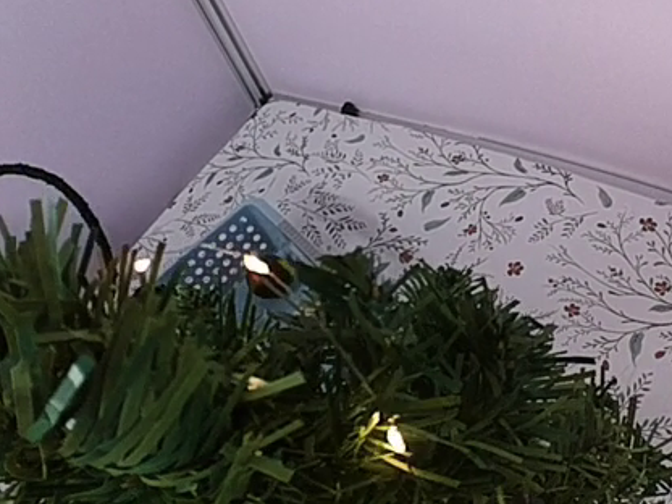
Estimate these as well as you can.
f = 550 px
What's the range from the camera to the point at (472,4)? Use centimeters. 51.1 centimeters.
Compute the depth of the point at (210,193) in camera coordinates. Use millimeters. 774 millimeters.
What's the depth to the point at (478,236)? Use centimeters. 56.1 centimeters.
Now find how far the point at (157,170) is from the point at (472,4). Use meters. 0.547 meters.
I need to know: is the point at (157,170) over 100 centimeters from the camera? No.
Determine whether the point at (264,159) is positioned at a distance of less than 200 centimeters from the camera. Yes.
